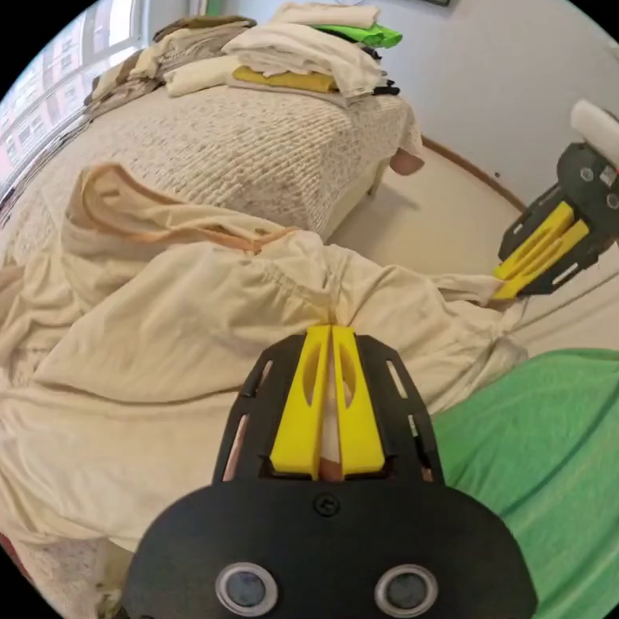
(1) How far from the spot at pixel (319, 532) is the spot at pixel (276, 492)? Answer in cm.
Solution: 1.5 centimetres
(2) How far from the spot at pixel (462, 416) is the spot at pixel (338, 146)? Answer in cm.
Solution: 51.1 centimetres
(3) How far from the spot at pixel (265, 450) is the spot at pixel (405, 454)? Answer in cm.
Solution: 4.4 centimetres
